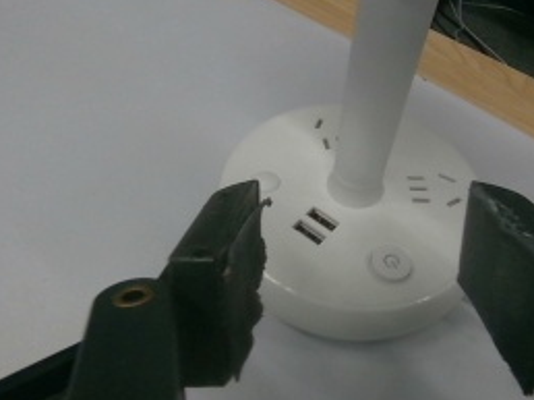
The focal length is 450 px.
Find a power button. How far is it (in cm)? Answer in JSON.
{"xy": [388, 262], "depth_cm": 16.9}
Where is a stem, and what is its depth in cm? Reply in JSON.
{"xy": [383, 69], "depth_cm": 13.8}
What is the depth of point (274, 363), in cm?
17.0
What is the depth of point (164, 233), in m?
0.204
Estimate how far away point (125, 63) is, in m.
0.285
